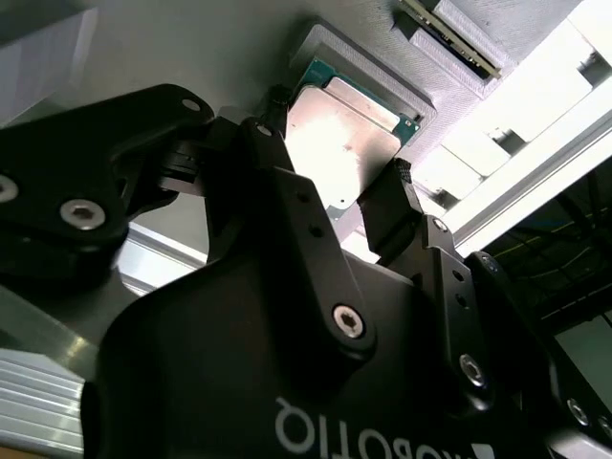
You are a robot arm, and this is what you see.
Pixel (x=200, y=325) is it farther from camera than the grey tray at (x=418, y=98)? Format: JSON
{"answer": false}
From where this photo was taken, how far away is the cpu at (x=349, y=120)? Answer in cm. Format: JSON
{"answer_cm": 14.9}
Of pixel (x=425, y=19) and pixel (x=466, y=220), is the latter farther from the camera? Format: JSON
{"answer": true}
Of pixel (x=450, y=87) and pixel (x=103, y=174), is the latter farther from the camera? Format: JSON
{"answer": false}
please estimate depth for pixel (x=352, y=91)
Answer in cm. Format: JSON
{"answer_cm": 14.2}
